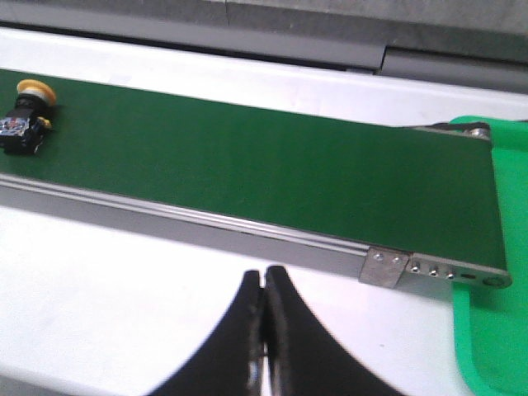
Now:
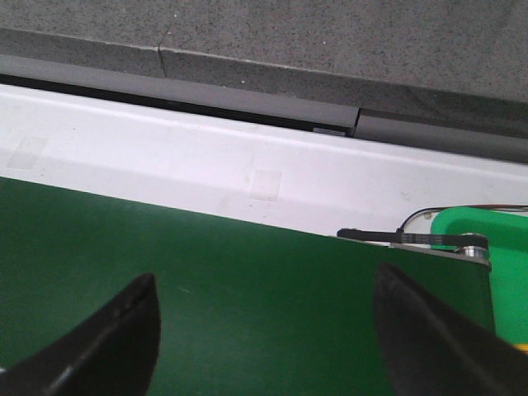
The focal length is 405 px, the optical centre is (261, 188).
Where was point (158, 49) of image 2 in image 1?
[225, 1]
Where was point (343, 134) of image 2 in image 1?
[371, 73]
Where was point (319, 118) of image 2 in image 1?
[351, 59]
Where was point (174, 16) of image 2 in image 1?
out of view
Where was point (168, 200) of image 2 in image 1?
hidden
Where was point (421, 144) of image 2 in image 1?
[436, 81]
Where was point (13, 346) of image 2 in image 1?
[137, 187]
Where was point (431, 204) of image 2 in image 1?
[444, 120]
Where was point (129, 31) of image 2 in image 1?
out of view
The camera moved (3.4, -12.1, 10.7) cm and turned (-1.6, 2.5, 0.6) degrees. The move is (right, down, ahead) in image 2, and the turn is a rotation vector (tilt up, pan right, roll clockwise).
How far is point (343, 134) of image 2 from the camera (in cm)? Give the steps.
Same point in image 1: (371, 73)
Lens distortion: small
Without the rotation = (371, 73) rotated by (1.6, -2.5, -0.6) degrees = (352, 61)
Shift in y = 61 - 134 = -73 px
Pixels from centre = 61 - 188 = -127 px
Depth = (focal length * move down - pixels from centre * move ahead) / shift = (405 * (-12.1) - (-127) * 10.7) / (-73) = (-4900.5 - (-1358.9)) / (-73) = -3541.6 / (-73) = 48.5 cm
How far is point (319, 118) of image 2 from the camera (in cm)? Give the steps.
Same point in image 1: (351, 59)
Lens distortion: small
Without the rotation = (351, 59) rotated by (1.6, -2.5, -0.6) degrees = (332, 47)
Shift in y = 47 - 118 = -71 px
Pixels from centre = 47 - 188 = -141 px
Depth = (focal length * move down - pixels from centre * move ahead) / shift = (405 * (-12.1) - (-141) * 10.7) / (-71) = (-4900.5 - (-1508.7)) / (-71) = -3391.8 / (-71) = 47.8 cm
